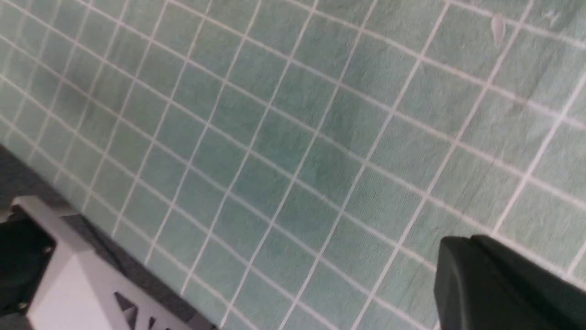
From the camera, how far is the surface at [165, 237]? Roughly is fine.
38 centimeters.
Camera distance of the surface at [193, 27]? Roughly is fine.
36 centimeters.
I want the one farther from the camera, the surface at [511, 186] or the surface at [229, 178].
The surface at [229, 178].
